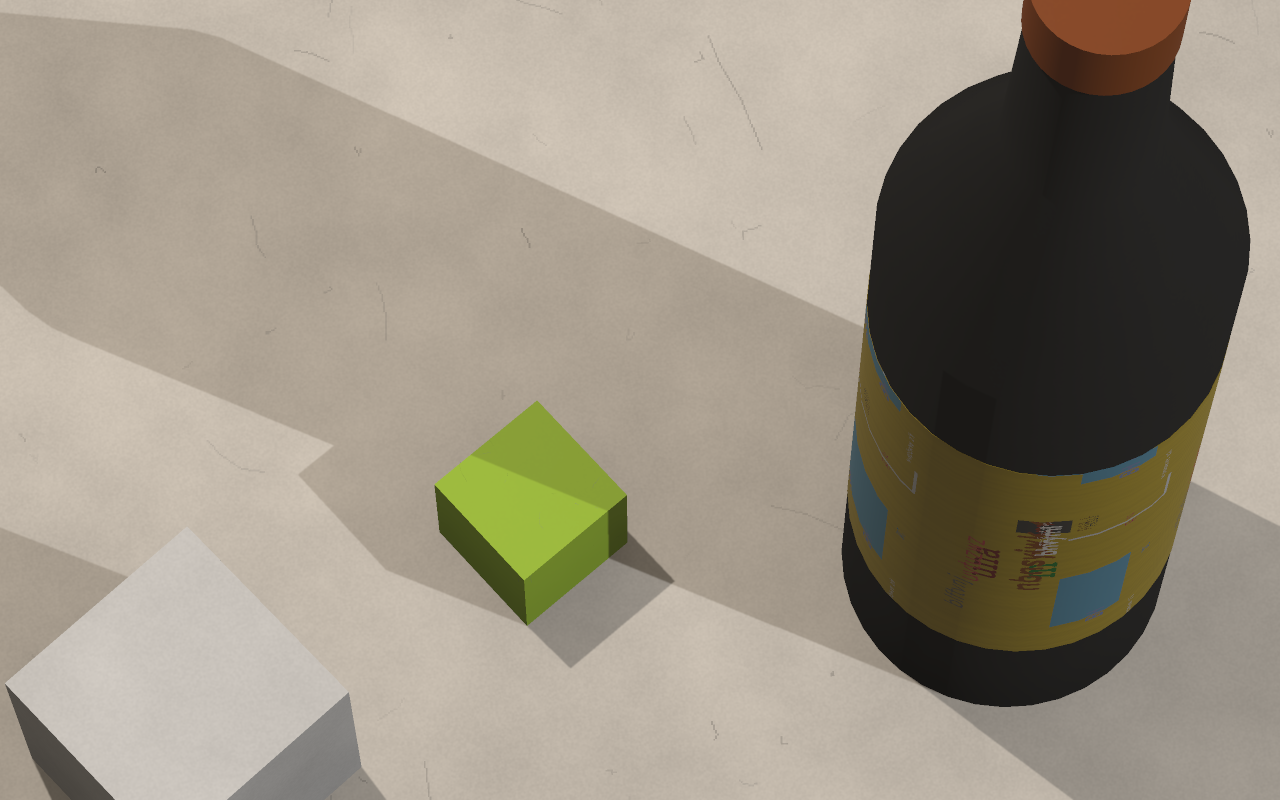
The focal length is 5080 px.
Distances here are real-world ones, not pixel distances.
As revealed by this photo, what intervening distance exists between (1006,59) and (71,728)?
0.293m

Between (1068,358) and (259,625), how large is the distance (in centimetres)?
22.3

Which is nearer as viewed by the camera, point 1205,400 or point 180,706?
point 1205,400

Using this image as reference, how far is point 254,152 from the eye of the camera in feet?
4.063

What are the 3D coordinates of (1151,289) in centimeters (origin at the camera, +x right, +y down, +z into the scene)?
(10.0, -2.2, 99.5)

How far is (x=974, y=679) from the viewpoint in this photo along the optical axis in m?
1.170

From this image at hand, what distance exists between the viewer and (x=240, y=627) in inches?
44.70

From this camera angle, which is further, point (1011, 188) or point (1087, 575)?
point (1087, 575)

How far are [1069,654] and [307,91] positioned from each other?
0.240 meters

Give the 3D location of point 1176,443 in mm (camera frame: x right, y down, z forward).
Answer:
(112, 9, 1058)

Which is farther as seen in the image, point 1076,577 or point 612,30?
point 612,30

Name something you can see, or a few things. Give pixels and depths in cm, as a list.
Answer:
- bottle [1039, 359]: 100.3 cm
- cube [532, 512]: 117.0 cm

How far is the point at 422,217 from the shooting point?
4.042 feet

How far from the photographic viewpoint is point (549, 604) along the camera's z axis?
1.193m

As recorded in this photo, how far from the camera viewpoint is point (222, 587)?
1139 mm

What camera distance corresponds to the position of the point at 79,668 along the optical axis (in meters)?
1.132

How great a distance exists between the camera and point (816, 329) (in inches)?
48.07
